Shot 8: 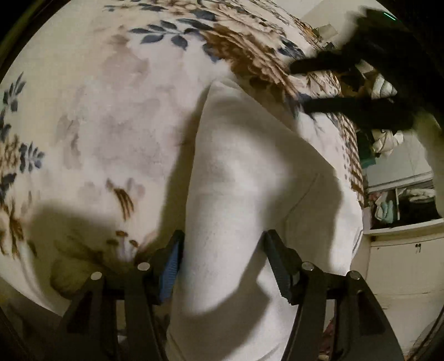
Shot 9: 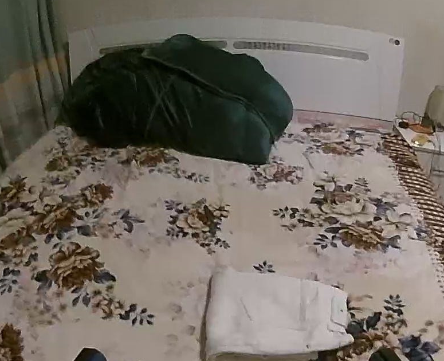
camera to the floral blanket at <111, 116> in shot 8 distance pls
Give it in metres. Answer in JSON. {"result_m": 0.093}
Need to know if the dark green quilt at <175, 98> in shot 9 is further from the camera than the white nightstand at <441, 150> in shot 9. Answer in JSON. {"result": false}
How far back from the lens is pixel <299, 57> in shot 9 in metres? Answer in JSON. {"result_m": 1.595}
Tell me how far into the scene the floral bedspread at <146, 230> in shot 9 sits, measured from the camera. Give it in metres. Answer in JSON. {"result_m": 0.915}
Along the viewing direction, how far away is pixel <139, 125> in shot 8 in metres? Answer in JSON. {"result_m": 0.106}
